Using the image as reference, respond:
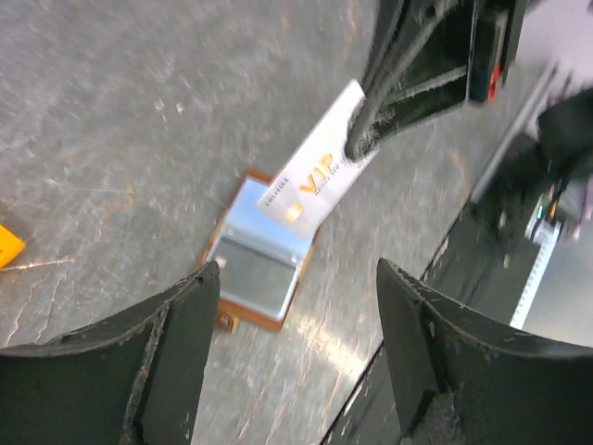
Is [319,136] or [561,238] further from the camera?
[561,238]

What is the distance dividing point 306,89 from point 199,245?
26.4 cm

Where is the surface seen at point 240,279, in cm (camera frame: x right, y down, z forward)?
(-6.2, 5.6, 36.6)

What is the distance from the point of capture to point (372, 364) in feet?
1.218

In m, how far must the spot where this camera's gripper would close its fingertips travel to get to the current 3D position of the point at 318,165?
0.076

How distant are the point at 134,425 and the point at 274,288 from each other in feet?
0.976

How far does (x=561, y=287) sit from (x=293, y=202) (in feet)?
1.425

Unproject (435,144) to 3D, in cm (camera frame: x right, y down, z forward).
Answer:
(18.9, -11.3, 51.4)

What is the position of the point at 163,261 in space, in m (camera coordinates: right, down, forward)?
(-0.139, 0.039, 0.364)

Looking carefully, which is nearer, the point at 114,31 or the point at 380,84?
the point at 380,84

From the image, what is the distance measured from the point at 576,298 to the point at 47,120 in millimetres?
669

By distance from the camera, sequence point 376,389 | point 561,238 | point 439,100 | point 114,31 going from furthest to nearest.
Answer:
point 561,238
point 114,31
point 376,389
point 439,100

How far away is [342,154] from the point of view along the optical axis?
0.209m

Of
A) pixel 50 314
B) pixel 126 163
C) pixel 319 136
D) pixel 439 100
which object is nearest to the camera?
pixel 319 136

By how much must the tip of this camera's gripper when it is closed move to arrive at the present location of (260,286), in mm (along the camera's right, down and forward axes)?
(-40, 43, 219)

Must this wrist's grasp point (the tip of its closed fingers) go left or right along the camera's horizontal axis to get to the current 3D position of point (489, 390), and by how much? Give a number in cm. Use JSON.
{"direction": "right", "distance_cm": 3.4}

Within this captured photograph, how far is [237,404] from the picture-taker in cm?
32.9

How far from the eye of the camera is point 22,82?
0.406 meters

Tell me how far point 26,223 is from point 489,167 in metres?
0.569

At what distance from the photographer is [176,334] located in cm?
9.7

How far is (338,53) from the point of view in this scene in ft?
1.780

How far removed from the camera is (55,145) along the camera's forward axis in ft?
1.265

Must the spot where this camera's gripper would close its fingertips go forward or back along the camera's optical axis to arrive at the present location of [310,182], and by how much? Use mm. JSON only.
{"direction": "forward", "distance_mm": 57}

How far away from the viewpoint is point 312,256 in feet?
1.326

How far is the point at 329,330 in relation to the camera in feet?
1.232

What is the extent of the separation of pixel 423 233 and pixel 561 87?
441 millimetres

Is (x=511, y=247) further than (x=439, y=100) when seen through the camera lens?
Yes
